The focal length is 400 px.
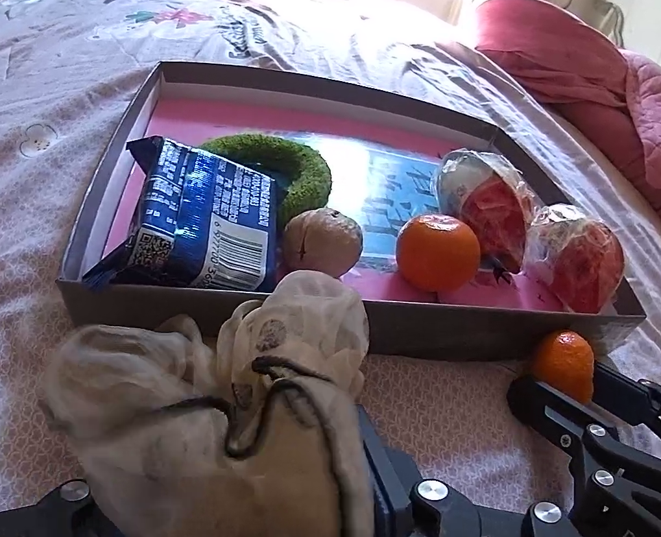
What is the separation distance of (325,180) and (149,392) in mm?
142

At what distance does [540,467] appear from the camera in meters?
0.131

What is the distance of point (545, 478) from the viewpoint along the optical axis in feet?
0.421

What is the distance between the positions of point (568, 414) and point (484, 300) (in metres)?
0.077

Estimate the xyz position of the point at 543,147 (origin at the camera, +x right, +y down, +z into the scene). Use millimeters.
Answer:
(282, -161, 455)

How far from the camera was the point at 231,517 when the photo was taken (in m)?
0.061

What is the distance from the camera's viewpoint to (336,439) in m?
0.073

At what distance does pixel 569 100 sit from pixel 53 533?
0.956 meters

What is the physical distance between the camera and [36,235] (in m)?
0.142

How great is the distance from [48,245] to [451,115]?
0.321m

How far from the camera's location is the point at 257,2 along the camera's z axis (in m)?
0.561

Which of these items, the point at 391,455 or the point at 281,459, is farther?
the point at 391,455

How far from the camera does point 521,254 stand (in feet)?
0.656

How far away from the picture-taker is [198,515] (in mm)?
59

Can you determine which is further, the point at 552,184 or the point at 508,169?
the point at 552,184

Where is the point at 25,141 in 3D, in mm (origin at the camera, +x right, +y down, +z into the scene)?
(-177, -83, 181)

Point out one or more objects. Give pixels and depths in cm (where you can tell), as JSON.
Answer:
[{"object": "orange", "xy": [562, 358], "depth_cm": 14.6}, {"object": "blue snack packet", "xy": [199, 222], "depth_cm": 12.0}, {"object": "beige ball", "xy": [324, 248], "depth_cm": 15.4}, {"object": "grey tray", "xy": [395, 343], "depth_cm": 14.5}, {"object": "green ring", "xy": [276, 168]}, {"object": "pink quilt", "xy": [654, 135]}]

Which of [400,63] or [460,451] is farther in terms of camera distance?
[400,63]
